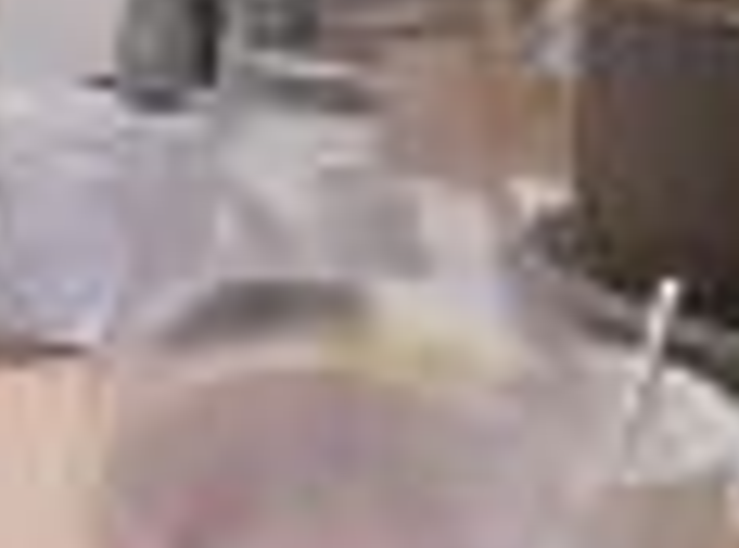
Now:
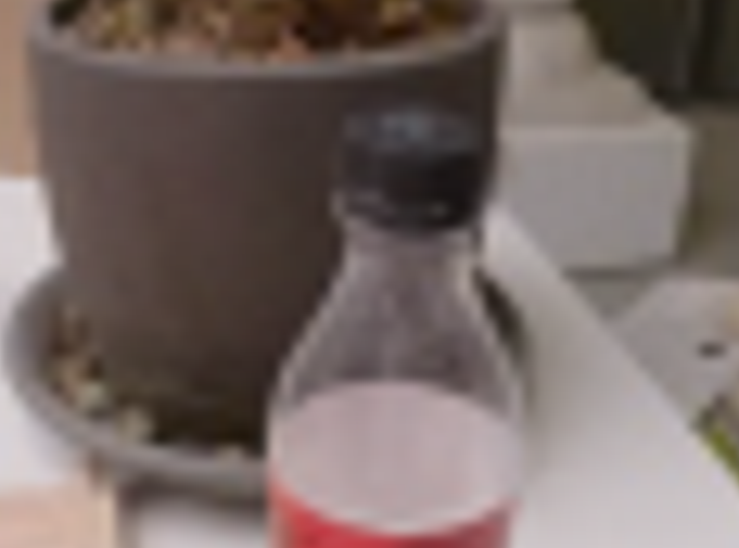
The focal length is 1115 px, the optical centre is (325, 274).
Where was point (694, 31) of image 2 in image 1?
out of view
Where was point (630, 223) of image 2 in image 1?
out of view
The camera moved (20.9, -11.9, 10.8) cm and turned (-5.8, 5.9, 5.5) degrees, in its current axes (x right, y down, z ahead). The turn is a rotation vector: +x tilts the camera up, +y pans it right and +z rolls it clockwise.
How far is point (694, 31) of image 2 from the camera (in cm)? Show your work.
Same point in image 1: out of view, so can't triangulate
Depth by eye ≈ 319.9 cm
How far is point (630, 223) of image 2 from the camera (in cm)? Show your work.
Same point in image 1: out of view, so can't triangulate
Depth by eye ≈ 226.0 cm
